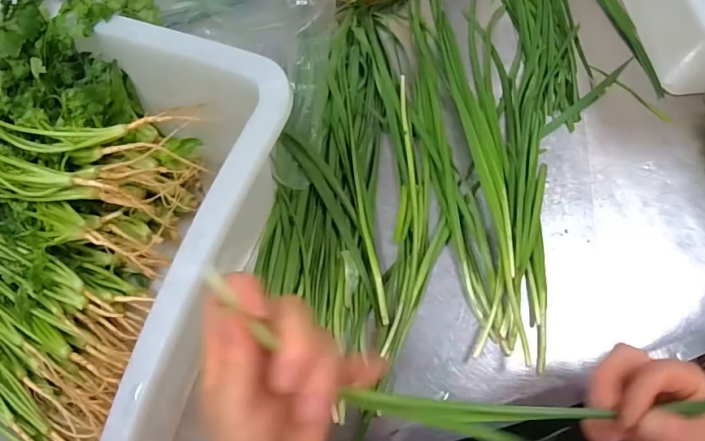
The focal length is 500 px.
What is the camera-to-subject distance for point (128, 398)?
252 millimetres

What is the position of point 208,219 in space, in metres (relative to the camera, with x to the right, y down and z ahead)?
(-0.084, 0.000, 0.283)

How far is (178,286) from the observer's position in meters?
0.272

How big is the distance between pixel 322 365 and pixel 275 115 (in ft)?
0.491

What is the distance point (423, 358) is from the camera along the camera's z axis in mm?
383

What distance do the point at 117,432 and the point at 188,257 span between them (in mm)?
110

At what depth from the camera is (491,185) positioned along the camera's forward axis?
400 mm

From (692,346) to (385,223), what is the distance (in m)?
0.296

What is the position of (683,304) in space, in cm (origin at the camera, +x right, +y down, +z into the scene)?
(28.3, 7.5, 36.1)

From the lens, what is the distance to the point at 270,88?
30.6 centimetres

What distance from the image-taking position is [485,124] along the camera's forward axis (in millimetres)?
431

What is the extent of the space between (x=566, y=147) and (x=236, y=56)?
0.298 meters

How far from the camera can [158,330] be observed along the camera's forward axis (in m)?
0.265

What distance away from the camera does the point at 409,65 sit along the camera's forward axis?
462 millimetres

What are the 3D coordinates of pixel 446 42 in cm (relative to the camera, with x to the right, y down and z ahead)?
(8.8, -17.5, 46.6)

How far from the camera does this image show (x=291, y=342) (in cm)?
23.9
